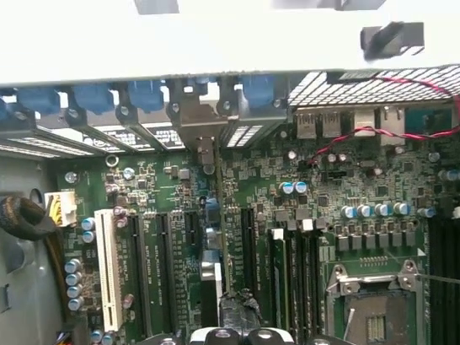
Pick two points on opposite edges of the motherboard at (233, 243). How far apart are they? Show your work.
True size ≈ 27.4 cm
Endpoints: (65, 239), (428, 248)
Size in the image = √((428 − 65)² + (248 − 239)²) = 363 px
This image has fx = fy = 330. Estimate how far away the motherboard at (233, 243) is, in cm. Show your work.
Depth = focal length × true size ÷ size in the image = 330 × 27.4 ÷ 363 = 24.9 cm
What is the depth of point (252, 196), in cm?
24.6
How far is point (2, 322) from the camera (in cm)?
18.1
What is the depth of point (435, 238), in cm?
25.3
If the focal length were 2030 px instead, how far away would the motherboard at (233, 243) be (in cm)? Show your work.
Depth = focal length × true size ÷ size in the image = 2030 × 27.4 ÷ 363 = 153.2 cm
